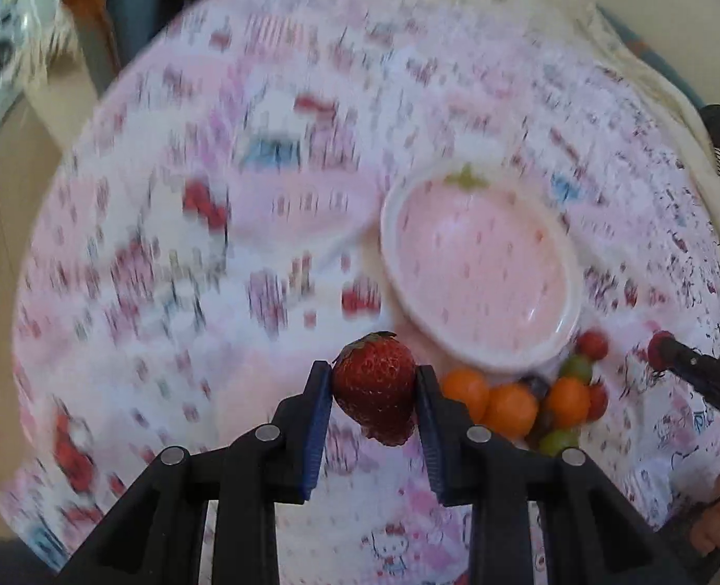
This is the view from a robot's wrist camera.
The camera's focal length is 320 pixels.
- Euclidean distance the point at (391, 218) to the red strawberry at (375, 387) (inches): 6
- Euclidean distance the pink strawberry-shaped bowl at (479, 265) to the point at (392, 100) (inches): 8
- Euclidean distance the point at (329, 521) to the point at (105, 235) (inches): 10
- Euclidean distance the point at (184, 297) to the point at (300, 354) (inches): 4
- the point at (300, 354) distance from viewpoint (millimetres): 197
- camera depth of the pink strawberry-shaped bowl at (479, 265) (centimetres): 27
